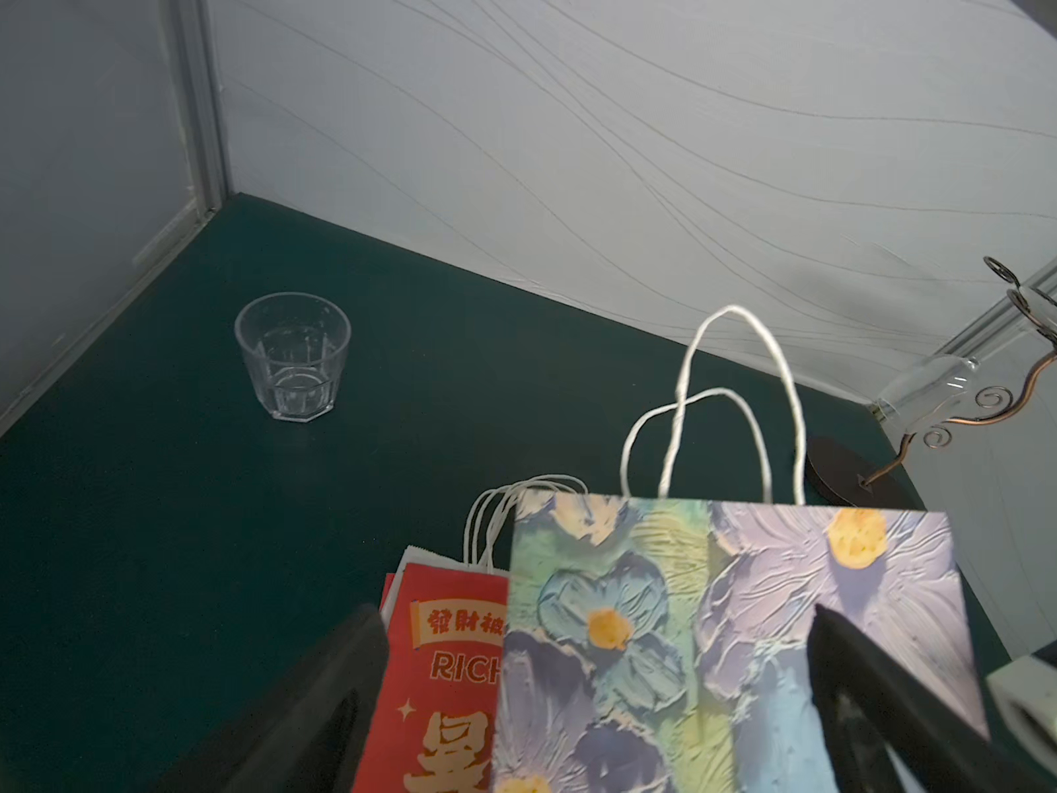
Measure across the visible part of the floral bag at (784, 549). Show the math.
Actual span: about 22.5 cm
Edge pixels: (513, 549), (952, 549)
Apparent span = 952 - 513 = 439 px
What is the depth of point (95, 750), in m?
0.260
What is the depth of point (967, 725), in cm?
6.4
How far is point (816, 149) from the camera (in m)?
0.577
